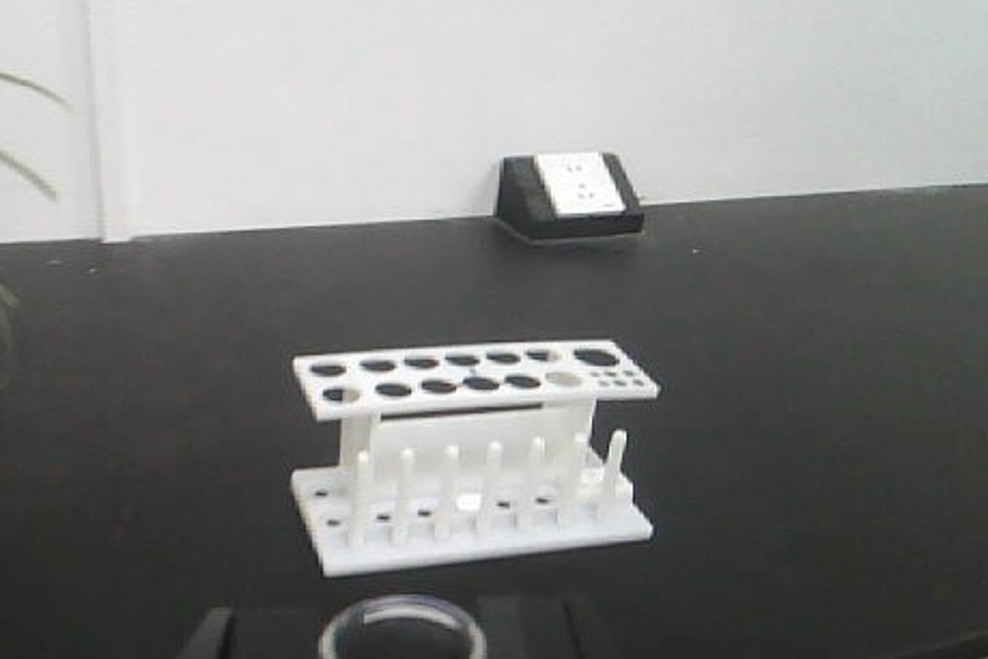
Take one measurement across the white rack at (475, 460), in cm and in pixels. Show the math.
Physical span ≈ 13.6 cm
Endpoints: (467, 345), (483, 556)
Apparent span = sqrt((483 - 467)^2 + (556 - 345)^2) = 212 px
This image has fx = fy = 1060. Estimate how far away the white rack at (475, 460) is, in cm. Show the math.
Depth = focal length * physical span / apparent span = 1060 * 13.6 / 212 = 68.0 cm
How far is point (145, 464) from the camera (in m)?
0.71
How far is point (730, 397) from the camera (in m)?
0.87
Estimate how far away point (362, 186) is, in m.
1.15
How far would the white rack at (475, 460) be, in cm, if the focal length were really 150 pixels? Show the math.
Depth = focal length * physical span / apparent span = 150 * 13.6 / 212 = 9.6 cm
